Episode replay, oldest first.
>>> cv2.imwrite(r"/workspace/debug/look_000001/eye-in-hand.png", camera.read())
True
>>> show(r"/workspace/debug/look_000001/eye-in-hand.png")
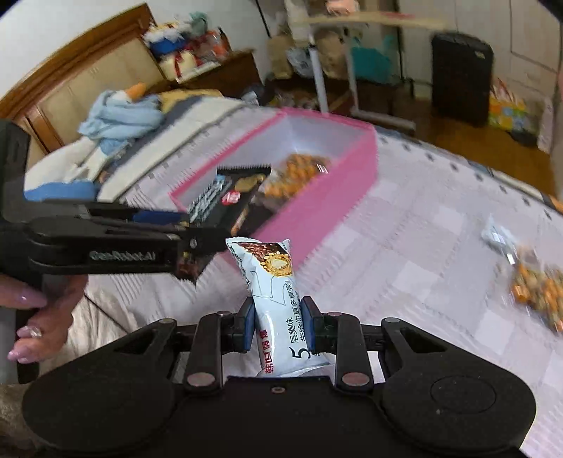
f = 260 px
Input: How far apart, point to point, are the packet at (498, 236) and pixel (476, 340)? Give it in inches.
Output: 6.1 inches.
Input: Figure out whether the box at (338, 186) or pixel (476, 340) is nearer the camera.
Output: Pixel (476, 340).
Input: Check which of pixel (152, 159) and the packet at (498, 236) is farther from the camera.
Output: Pixel (152, 159).
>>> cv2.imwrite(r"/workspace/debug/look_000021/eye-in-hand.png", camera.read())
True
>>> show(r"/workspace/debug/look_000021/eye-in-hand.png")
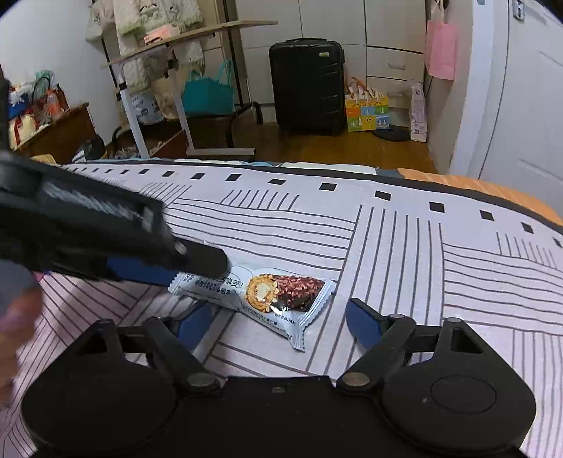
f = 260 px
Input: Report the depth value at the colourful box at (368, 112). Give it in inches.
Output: 49.6 inches.
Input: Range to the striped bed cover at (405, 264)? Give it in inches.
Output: 6.9 inches.
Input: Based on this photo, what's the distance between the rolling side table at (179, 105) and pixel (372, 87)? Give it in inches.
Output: 40.8 inches.
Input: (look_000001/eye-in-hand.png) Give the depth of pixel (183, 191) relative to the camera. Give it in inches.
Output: 15.8 inches.
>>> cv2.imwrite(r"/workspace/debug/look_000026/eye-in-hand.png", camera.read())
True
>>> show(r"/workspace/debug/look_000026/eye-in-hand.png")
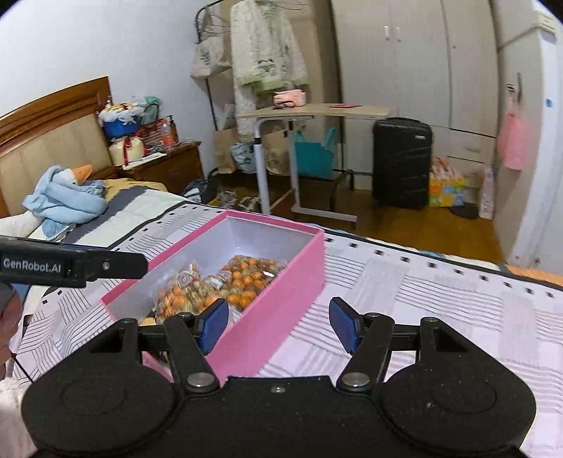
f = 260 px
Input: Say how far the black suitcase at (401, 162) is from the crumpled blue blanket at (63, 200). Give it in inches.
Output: 64.1 inches.
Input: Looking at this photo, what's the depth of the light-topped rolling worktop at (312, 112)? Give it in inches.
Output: 32.6 inches.
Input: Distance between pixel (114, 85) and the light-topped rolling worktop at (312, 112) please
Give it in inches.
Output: 45.3 inches.
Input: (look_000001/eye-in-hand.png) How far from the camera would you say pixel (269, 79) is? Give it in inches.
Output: 66.8 inches.
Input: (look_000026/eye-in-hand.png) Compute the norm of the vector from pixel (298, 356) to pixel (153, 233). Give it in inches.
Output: 21.1 inches.
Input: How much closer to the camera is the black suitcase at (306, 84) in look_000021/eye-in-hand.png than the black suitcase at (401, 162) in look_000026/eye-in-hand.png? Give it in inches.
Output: 7.8 inches.
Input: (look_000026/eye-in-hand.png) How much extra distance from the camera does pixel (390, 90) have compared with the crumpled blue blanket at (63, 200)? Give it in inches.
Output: 22.1 inches.
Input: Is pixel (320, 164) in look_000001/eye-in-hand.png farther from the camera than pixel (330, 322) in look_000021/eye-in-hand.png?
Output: Yep.
